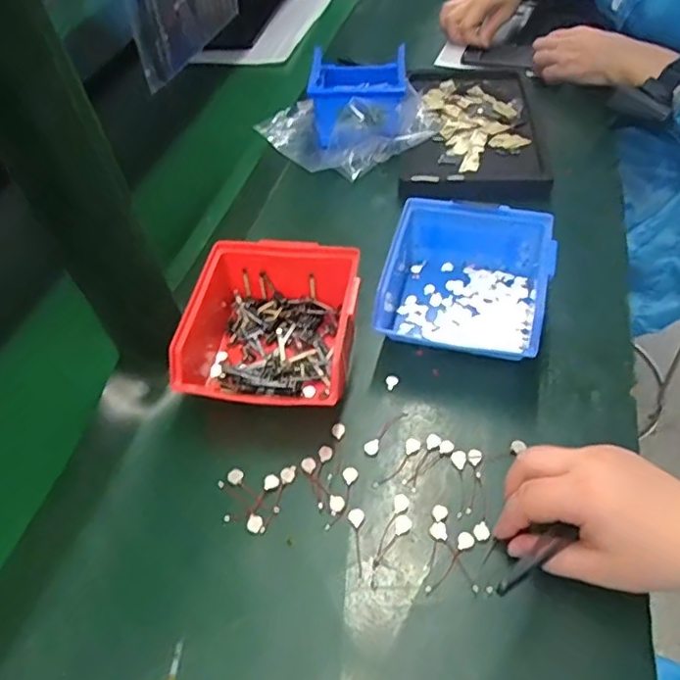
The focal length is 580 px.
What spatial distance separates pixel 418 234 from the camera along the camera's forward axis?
0.520 metres

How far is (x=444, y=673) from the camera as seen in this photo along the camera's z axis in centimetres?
31.9

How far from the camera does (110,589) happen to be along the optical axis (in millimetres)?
353

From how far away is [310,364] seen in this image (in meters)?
0.456

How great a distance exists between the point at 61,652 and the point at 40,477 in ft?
0.552

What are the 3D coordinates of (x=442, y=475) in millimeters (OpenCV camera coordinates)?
(70, 93, 395)

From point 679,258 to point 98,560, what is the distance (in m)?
0.775

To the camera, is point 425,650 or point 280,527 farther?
point 280,527

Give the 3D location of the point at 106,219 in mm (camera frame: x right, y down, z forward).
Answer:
(-149, -77, 369)

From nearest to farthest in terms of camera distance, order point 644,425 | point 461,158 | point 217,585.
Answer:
point 217,585
point 461,158
point 644,425

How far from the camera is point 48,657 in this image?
33.0 cm

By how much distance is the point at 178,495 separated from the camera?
1.292 ft

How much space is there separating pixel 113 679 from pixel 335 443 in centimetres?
19.3

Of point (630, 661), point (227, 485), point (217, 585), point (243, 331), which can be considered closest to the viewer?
point (630, 661)

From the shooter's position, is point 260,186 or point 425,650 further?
point 260,186

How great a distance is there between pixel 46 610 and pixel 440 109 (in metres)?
0.613

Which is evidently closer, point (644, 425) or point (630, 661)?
point (630, 661)

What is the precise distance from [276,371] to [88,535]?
0.560ft

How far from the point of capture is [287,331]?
18.72 inches

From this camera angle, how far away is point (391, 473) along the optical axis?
0.397 meters

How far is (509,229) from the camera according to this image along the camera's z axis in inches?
19.15

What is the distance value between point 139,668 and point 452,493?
0.702ft

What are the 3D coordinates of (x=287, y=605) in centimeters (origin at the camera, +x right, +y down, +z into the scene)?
(-3.1, 15.9, 34.8)
